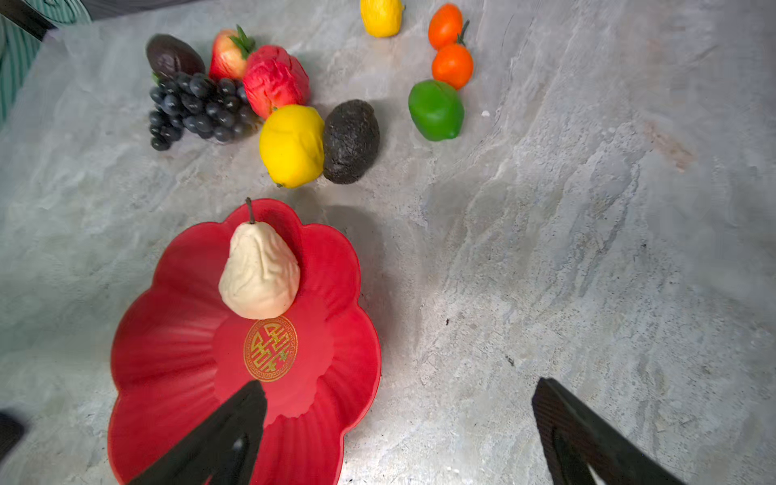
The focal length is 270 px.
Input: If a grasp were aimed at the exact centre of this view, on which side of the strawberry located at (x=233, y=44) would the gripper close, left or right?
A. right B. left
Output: A
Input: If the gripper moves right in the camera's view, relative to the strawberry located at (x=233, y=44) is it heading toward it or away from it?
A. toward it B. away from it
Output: B
